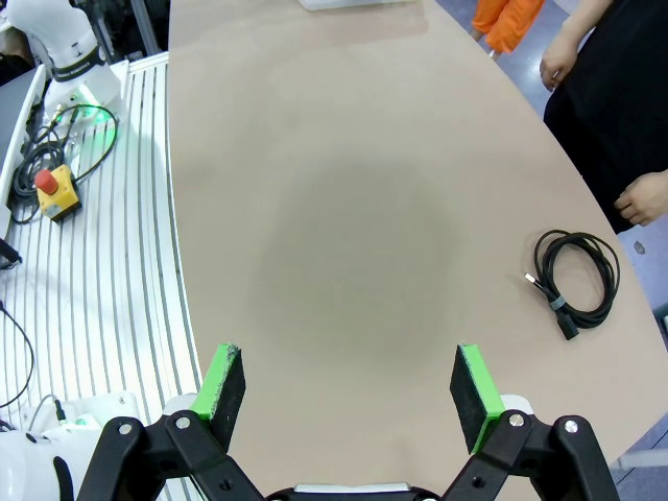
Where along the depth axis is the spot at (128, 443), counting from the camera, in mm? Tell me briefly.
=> Along the camera's viewing axis, the spot at (128, 443) is 78 mm out.
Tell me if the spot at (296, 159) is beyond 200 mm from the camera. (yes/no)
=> Yes
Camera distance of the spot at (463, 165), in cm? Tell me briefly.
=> The z-distance from the camera to the spot at (463, 165) is 49.4 cm.
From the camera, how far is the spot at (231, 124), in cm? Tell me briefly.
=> Along the camera's viewing axis, the spot at (231, 124) is 51.1 cm out.
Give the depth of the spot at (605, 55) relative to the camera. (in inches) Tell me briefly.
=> From the viewpoint of this photo, the spot at (605, 55) is 20.8 in away.
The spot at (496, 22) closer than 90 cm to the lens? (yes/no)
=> No
